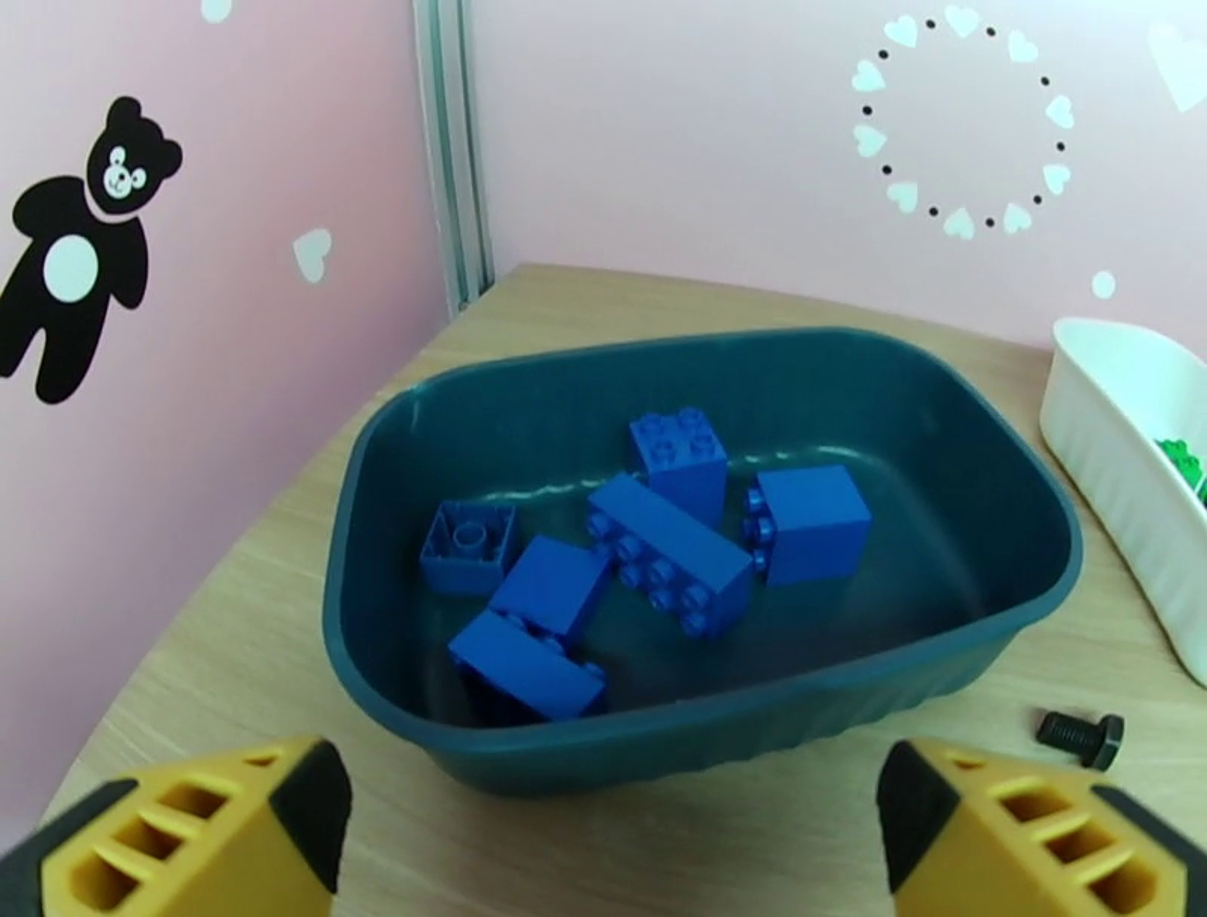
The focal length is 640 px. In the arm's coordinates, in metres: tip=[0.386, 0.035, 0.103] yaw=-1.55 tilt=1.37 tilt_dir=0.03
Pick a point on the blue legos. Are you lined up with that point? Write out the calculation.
Blue legos: pixel (672, 551)
Spot straight below the gripper: (626, 899)
Gap right in the picture ≈ 0.018 m
Gap up in the picture ≈ 0.108 m
Picture right, in the arm's axes = (cos(yaw), sin(yaw)) = (cos(-1.55), sin(-1.55)) = (0.021, -1.000)
Picture up, in the arm's axes = (-sin(yaw), cos(yaw)) = (1.000, 0.021)
Move = gap right × picture right + gap up × picture up = 0.018 × (0.021, -1.000) + 0.108 × (1.000, 0.021) = (0.108, -0.016) m
Target = tip + move = (0.386, 0.035) + (0.108, -0.016) = (0.494, 0.019) m
Length of the move = √(0.108² + (-0.016)²) = 0.109 m
Lined up (within 0.02 m)? 0.109 ≥ 0.02, so no
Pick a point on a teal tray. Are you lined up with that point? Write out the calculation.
Teal tray: pixel (679, 733)
Spot straight below the gripper: (626, 899)
Gap right in the picture ≈ 0.013 m
Gap up in the picture ≈ 0.026 m
Picture right, in the arm's axes = (cos(yaw), sin(yaw)) = (cos(-1.55), sin(-1.55)) = (0.021, -1.000)
Picture up, in the arm's axes = (-sin(yaw), cos(yaw)) = (1.000, 0.021)
Move = gap right × picture right + gap up × picture up = 0.013 × (0.021, -1.000) + 0.026 × (1.000, 0.021) = (0.026, -0.012) m
Target = tip + move = (0.386, 0.035) + (0.026, -0.012) = (0.412, 0.023) m
Length of the move = √(0.026² + (-0.012)²) = 0.029 m
Lined up (within 0.02 m)? 0.029 ≥ 0.02, so no
